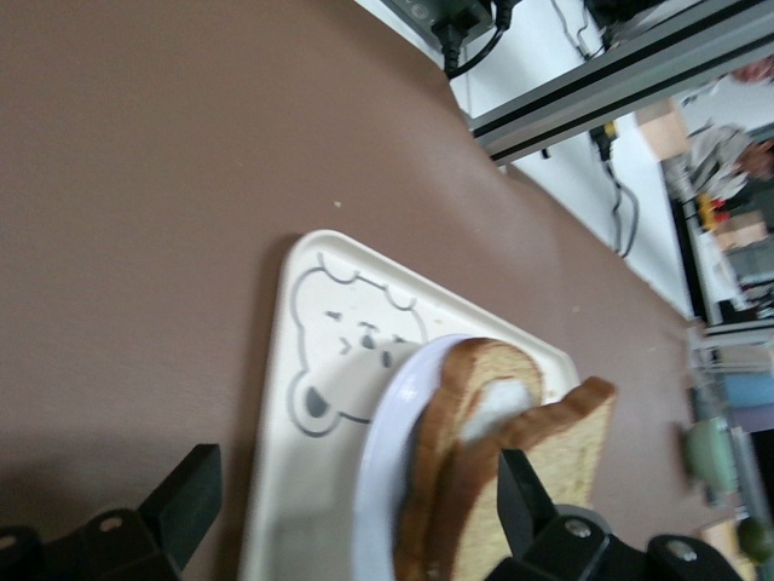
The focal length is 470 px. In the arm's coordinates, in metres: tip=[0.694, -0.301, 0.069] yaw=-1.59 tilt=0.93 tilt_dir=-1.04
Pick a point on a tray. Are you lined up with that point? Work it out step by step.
Tray: at (290, 484)
Where the gripper would land if it went straight down: (246, 473)
Error right in the image ~ 0.023 m
Error up in the image ~ -0.007 m
Image right, in the arm's axes = (cos(yaw), sin(yaw)) = (cos(-1.59), sin(-1.59)) = (-0.019, -1.000)
Image up, in the arm's axes = (-sin(yaw), cos(yaw)) = (1.000, -0.019)
Move = error right * image right + error up * image up = 0.023 * (-0.019, -1.000) + (-0.007) * (1.000, -0.019) = (-0.007, -0.023) m
Target = tip + move = (0.694, -0.301) + (-0.007, -0.023) = (0.687, -0.324) m
Distance to move = sqrt((-0.007)**2 + (-0.023)**2) = 0.024 m
Lined up (within 0.02 m)? 0.024 >= 0.02, so no
